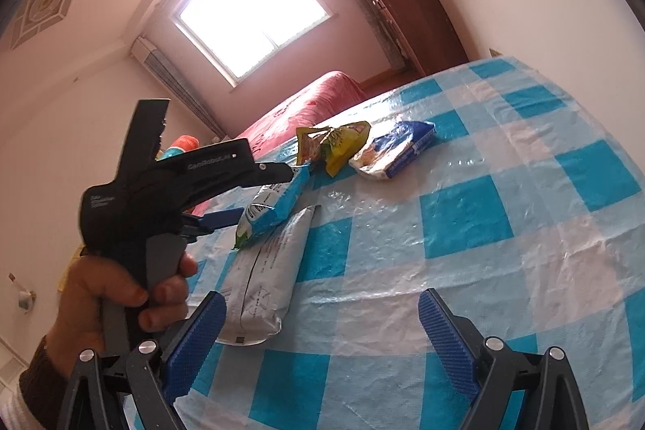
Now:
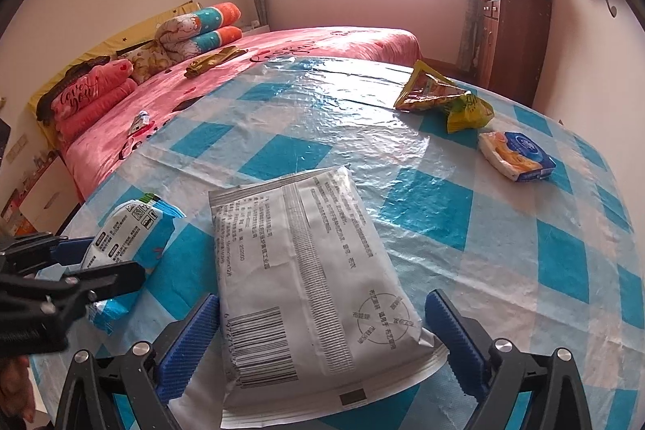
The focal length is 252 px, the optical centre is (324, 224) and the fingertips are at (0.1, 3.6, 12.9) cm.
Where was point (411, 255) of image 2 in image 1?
[305, 299]
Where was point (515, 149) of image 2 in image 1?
[383, 147]
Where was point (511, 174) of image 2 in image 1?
[380, 176]
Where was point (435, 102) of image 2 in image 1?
[314, 158]
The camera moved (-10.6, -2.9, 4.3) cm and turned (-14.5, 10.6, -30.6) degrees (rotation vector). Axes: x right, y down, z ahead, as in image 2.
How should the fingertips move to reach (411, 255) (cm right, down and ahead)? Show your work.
In image 1: (305, 299)
Lens distortion: small
Without the rotation = (305, 299) rotated by (14.5, -10.6, 30.6) degrees = (241, 205)
Shift in x = 241 - 411 = -170 px
Pixels from centre = 241 - 324 = -83 px
Depth = (focal length × move right - pixels from centre × move ahead) / shift = (252 × (-10.6) - (-83) × 4.3) / (-170) = (-2671.2 - (-356.9)) / (-170) = -2314.3 / (-170) = 13.6 cm
Right of the camera ≈ 4.9 cm
Down from the camera ≈ 1.8 cm
From the fingertips = (right, down, depth) - fingertips = (4.9, 1.8, 13.6) - (0.1, 3.6, 12.9) = (4.8, -1.8, 0.7) cm
Is that point where the fingertips would close? maybe
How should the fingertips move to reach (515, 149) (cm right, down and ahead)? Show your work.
In image 1: (383, 147)
Lens distortion: too large to triangulate
Depth by eye ≈ 16.3 cm
Right of the camera ≈ 16.4 cm
Down from the camera ≈ -6.5 cm
From the fingertips = (right, down, depth) - fingertips = (16.4, -6.5, 16.3) - (0.1, 3.6, 12.9) = (16.3, -10.1, 3.4) cm
Is that point where the fingertips would close? no
